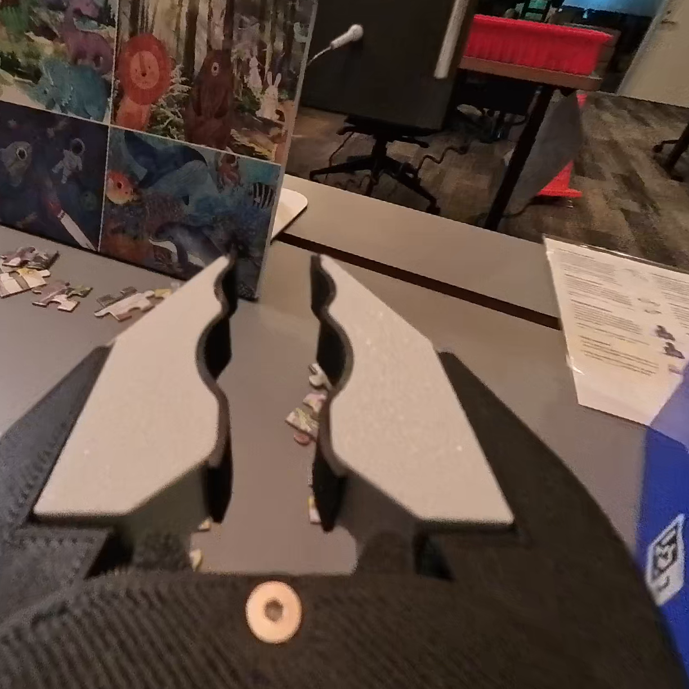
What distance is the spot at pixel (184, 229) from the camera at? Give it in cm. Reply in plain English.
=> The camera sees the spot at pixel (184, 229) at a depth of 35 centimeters.
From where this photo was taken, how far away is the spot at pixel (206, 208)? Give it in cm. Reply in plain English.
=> Relative to the camera, the spot at pixel (206, 208) sits at a depth of 34 centimeters.
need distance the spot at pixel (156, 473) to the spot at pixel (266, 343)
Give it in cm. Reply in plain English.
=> The actual distance between the spot at pixel (156, 473) and the spot at pixel (266, 343) is close to 27 centimeters.
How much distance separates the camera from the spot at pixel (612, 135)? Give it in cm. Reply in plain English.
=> In this image, the depth of the spot at pixel (612, 135) is roughly 443 centimeters.
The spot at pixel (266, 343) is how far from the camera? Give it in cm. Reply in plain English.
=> The image puts the spot at pixel (266, 343) at a depth of 34 centimeters.
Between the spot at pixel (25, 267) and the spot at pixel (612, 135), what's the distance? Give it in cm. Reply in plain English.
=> The straight-line distance between the spot at pixel (25, 267) and the spot at pixel (612, 135) is 525 centimeters.
